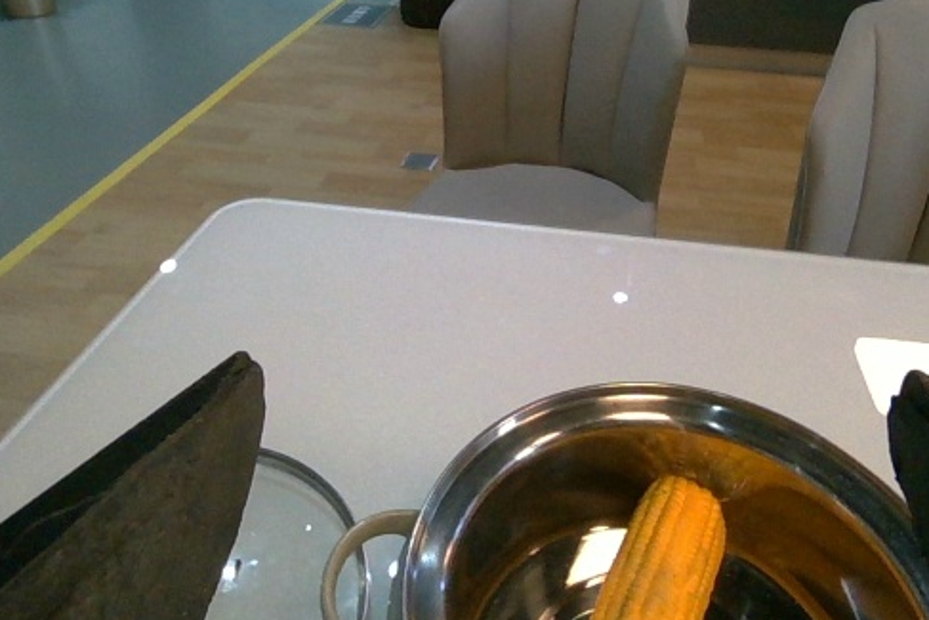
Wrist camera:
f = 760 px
Is it the corn or the pot at [825, 588] that's closer to the gripper fingers?
The corn is the nearer one.

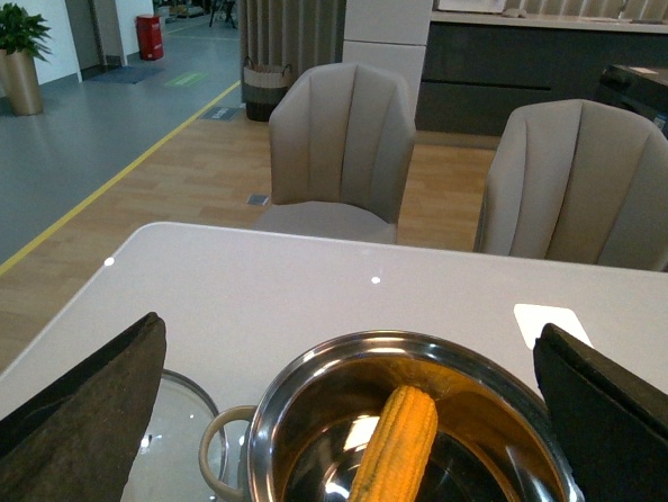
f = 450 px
Is it the pot at [496, 451] or the corn that's closer to the gripper fingers?
The corn is the nearer one.

